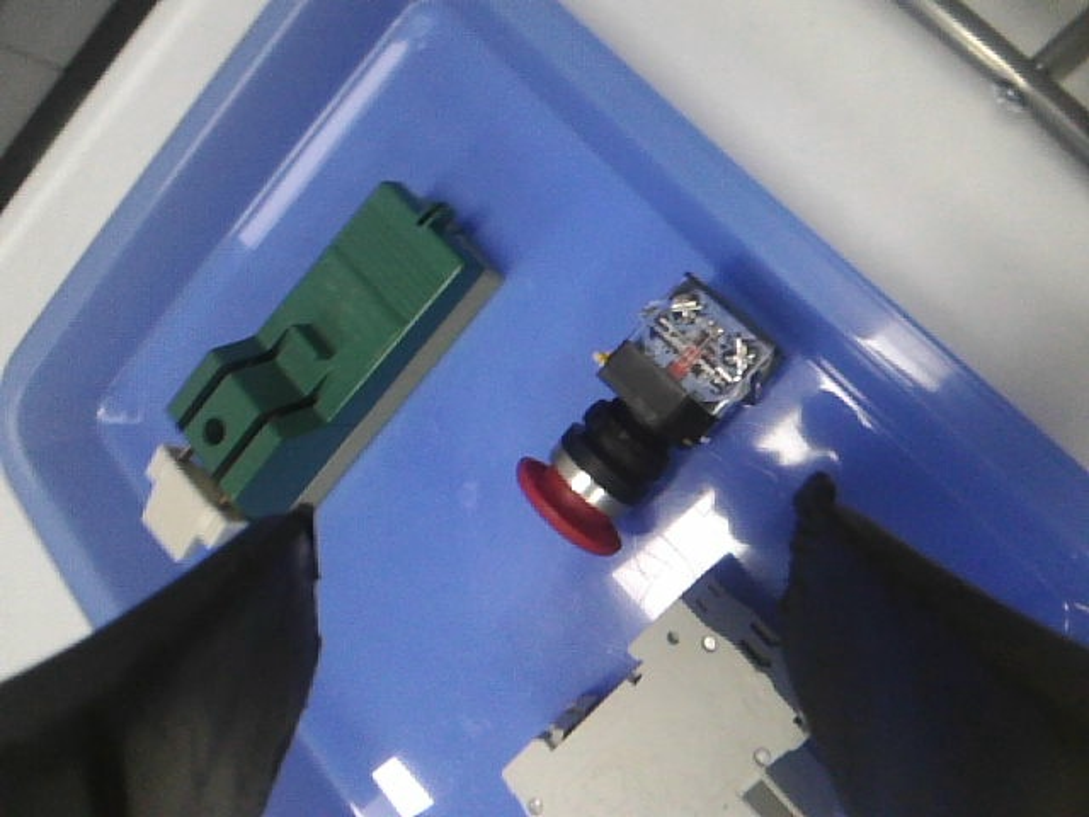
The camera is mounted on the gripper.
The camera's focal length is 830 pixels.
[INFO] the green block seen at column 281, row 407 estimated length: 106mm
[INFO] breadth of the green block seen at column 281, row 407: 49mm
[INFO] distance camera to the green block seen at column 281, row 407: 255mm
